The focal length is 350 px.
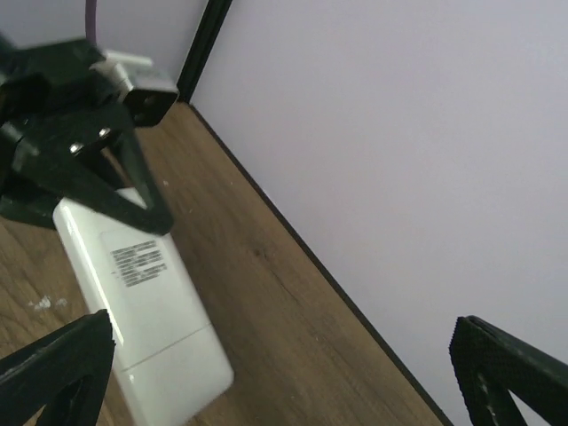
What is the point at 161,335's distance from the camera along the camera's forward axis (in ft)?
0.571

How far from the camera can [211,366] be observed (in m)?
0.184

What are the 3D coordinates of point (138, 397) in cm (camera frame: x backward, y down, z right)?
(-15.8, 8.5, -6.6)

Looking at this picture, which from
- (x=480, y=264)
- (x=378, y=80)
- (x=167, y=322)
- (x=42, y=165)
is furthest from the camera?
(x=378, y=80)

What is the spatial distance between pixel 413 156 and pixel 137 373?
442 millimetres

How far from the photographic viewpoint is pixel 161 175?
21.34 inches

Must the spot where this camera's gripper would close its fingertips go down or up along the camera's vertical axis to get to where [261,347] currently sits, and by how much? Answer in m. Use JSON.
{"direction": "down", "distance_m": 0.132}

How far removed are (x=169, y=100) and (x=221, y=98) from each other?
1.594 feet

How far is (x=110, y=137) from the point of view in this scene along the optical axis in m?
0.192

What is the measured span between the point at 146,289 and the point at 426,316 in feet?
1.512

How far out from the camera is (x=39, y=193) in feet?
0.584

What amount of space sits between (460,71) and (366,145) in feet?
0.511

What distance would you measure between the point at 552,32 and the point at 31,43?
0.695m

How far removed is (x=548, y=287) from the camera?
1.367 feet

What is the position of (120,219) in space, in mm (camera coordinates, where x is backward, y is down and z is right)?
(-184, 4, -86)

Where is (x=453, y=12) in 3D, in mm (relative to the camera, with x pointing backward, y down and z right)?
(-424, -248, 212)

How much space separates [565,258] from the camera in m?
0.400

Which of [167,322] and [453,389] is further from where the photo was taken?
[453,389]

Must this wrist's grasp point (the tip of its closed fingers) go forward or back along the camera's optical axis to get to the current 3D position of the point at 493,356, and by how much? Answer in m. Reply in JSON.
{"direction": "back", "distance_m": 0.019}

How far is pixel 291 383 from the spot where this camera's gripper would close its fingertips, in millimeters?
362

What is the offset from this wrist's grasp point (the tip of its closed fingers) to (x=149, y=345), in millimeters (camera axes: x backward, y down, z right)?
(-73, 30, -66)

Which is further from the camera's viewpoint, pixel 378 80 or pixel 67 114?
pixel 378 80

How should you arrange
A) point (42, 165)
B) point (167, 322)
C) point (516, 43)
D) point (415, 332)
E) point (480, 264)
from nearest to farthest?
point (42, 165)
point (167, 322)
point (516, 43)
point (480, 264)
point (415, 332)

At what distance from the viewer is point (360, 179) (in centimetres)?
54.6

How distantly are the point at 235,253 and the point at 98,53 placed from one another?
364 mm

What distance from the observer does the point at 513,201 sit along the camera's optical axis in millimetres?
423

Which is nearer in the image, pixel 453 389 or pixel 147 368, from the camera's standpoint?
pixel 147 368
